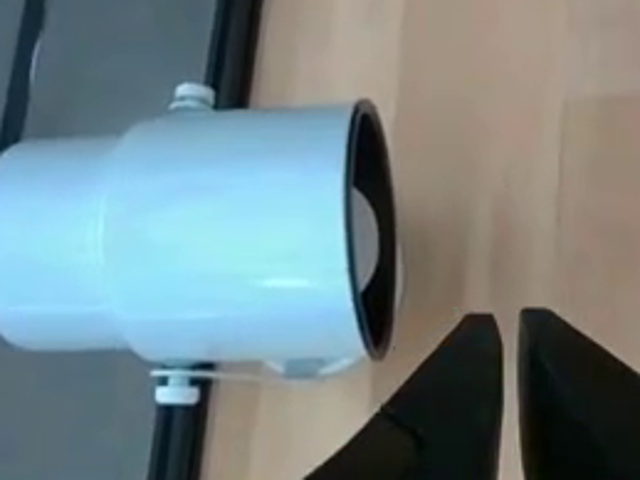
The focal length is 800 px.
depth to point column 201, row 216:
0.298 m.
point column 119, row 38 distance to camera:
1.765 m.
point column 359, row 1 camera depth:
0.466 m.
